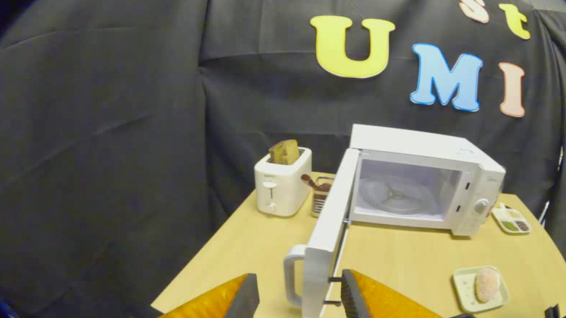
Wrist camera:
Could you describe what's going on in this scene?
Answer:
A white microwave stands with its door wide open on a light wood-coloured table, with a white toaster and a couple of small dishes nearby. Black fabric hangs behind it, decorated with colourful cut-out letters. The dark and orange tips of a gripper reach in from the bottom edge.
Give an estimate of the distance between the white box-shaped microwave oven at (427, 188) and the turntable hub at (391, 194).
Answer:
The distance of the white box-shaped microwave oven at (427, 188) from the turntable hub at (391, 194) is about 13.9 centimeters.
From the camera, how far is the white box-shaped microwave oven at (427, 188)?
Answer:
Seen from the camera, the white box-shaped microwave oven at (427, 188) lies at a depth of 70.7 centimeters.
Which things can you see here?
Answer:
Microwave, toaster, bread, small dishes, table, black cloth, colourful letters, gripper fingers
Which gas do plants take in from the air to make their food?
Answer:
Carbon dioxide
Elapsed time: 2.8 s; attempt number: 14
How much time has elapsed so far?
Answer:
2.8 s
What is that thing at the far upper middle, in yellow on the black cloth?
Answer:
It's a yellow cut-out letter U.
